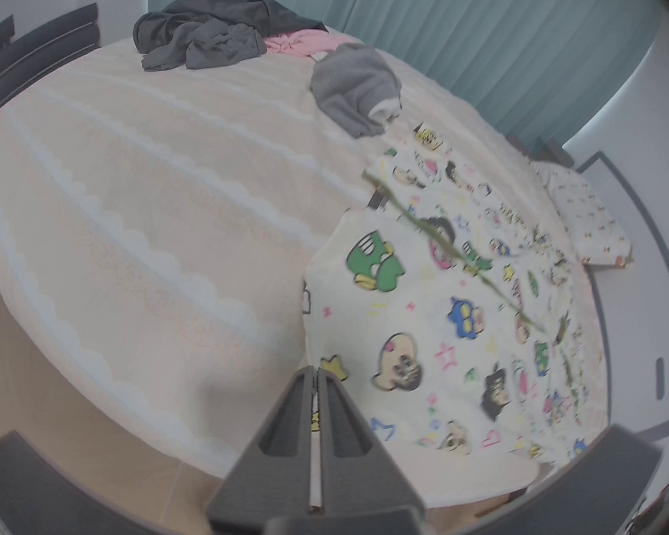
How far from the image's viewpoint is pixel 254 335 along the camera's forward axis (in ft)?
0.385

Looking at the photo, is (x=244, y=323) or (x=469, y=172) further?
(x=469, y=172)

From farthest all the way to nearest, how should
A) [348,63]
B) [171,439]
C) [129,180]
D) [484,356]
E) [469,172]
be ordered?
[469,172], [348,63], [484,356], [129,180], [171,439]

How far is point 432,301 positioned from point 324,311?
9.8 centimetres

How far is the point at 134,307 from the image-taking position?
94mm

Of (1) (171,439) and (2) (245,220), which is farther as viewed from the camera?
(2) (245,220)

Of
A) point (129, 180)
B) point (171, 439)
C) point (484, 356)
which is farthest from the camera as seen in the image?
point (484, 356)

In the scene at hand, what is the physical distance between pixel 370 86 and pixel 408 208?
0.178 m

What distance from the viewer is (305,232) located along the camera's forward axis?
161 millimetres

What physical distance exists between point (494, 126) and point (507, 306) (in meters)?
1.641

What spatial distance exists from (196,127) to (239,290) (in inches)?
7.15

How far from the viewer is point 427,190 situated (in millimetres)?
246

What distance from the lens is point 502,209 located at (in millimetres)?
331

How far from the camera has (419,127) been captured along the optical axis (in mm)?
312

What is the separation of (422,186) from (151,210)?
27.5cm

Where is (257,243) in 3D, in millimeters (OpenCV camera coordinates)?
(-53, -16, 141)

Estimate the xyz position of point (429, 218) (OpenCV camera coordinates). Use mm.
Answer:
(104, -53, 223)

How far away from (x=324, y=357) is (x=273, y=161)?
17.0cm

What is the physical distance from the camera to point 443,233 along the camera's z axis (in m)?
0.218

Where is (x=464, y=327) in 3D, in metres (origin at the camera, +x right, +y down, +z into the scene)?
(0.122, 0.056, 0.183)

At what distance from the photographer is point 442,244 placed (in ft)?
0.689

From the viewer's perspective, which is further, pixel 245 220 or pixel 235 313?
pixel 245 220

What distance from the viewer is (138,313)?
0.310ft
